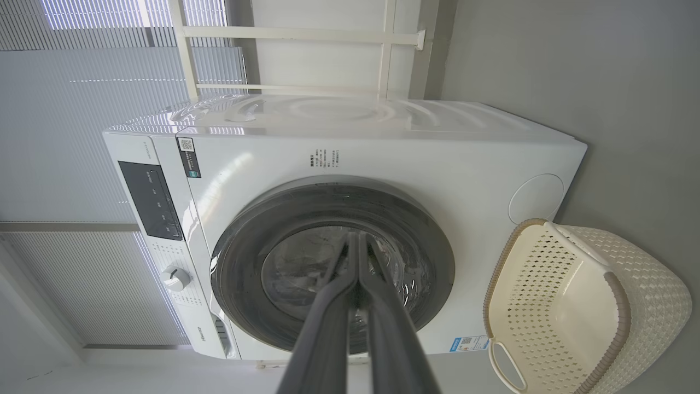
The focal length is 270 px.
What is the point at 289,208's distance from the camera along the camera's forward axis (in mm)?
430

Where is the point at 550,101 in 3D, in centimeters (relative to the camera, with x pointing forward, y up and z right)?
(55.7, 25.6, 43.5)

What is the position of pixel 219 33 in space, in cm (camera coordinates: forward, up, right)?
(117.6, 85.0, -59.2)

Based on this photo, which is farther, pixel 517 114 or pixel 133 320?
pixel 133 320

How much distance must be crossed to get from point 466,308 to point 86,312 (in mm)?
2662

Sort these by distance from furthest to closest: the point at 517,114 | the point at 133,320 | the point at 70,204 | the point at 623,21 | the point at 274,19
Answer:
the point at 133,320 > the point at 70,204 > the point at 274,19 > the point at 517,114 > the point at 623,21

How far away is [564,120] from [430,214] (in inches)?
13.89

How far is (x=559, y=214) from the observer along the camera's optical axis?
52.9 centimetres

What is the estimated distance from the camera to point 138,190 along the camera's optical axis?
45.1 centimetres

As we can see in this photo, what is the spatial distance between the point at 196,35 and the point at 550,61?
1.37 meters

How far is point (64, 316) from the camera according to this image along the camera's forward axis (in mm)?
1915

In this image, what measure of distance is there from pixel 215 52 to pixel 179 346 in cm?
219.9

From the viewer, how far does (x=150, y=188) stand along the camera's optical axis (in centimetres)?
44.8

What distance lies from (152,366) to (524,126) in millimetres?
2746

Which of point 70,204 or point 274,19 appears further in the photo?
point 70,204

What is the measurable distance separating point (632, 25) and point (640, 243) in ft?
1.13

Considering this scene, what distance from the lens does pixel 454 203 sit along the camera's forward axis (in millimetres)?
492

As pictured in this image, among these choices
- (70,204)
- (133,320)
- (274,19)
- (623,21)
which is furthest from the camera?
(133,320)

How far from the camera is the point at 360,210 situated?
45.5 centimetres

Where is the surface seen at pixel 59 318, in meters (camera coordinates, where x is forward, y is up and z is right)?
(1.903, -0.756, -2.209)

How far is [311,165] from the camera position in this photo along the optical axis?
0.44 meters

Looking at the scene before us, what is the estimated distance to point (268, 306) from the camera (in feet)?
1.92

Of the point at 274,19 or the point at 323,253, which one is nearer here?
the point at 323,253
